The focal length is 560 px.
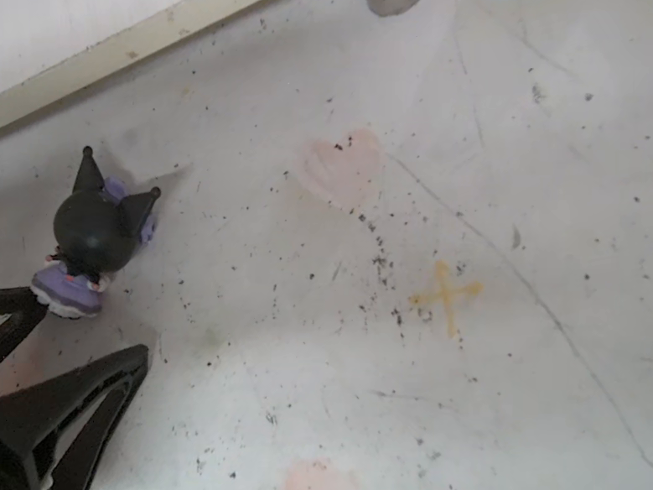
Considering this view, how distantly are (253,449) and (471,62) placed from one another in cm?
16.9

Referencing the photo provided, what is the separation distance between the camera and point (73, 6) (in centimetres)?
20.8

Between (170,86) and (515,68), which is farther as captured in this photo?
(170,86)

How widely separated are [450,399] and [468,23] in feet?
0.47

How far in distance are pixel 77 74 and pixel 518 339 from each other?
18.9 cm

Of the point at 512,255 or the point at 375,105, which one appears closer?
the point at 512,255

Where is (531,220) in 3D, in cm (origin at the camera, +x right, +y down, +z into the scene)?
(7.2, -0.8, 21.8)

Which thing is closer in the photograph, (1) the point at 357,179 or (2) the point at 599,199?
(2) the point at 599,199

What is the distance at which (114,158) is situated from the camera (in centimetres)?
26.6

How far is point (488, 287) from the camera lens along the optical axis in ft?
0.70

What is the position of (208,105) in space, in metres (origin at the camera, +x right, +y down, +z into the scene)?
(-0.058, -0.061, 0.261)

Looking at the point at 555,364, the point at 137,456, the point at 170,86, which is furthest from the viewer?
the point at 170,86

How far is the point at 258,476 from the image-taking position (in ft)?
0.70

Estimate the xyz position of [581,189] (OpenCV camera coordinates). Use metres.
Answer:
(0.089, -0.018, 0.217)

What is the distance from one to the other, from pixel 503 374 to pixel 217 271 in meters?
0.12

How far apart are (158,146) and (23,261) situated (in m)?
0.09

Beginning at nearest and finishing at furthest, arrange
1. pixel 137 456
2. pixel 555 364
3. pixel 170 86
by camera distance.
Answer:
1. pixel 555 364
2. pixel 137 456
3. pixel 170 86

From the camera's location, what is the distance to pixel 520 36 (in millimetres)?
236

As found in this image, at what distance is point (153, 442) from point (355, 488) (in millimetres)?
85

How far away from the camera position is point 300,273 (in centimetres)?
23.1

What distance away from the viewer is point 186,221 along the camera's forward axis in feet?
0.81

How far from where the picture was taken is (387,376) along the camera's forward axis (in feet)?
0.70

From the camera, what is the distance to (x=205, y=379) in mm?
228
